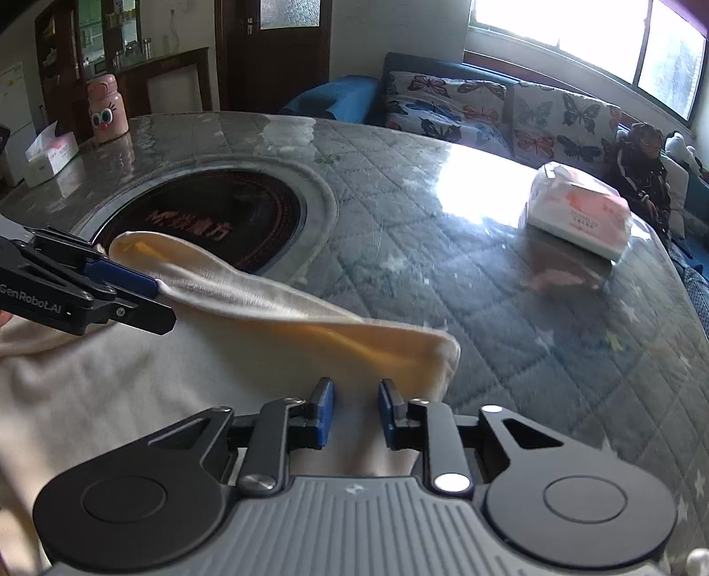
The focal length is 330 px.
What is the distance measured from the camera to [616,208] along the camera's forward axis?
25.7 cm

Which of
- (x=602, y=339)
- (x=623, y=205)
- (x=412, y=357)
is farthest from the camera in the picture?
(x=623, y=205)

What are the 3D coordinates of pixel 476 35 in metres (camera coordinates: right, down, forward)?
(0.846, -1.883, 1.583)

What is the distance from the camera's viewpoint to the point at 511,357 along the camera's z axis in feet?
0.65

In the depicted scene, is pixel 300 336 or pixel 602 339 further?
pixel 602 339

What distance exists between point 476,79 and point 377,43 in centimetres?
60.4

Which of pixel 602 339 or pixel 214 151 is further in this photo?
pixel 214 151

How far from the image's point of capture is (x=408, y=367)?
6.11 inches

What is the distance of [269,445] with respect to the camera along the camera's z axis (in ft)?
0.23

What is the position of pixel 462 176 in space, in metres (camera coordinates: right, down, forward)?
(0.136, -0.164, 0.376)

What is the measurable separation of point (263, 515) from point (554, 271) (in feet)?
1.00

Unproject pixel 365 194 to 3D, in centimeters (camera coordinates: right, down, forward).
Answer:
(1.1, -11.5, 32.4)

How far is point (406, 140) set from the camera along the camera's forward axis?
0.45 m

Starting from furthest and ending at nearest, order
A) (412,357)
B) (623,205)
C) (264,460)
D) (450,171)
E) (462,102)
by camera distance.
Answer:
1. (462,102)
2. (450,171)
3. (623,205)
4. (412,357)
5. (264,460)

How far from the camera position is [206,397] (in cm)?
16.2

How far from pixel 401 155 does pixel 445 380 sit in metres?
0.35

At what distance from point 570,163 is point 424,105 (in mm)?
794

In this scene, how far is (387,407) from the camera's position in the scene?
10.4cm

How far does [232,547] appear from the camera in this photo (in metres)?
0.04

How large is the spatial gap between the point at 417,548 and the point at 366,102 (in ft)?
5.37

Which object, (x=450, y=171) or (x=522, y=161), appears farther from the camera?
(x=522, y=161)

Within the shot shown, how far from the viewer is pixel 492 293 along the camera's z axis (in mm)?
239

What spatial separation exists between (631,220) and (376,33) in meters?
1.85
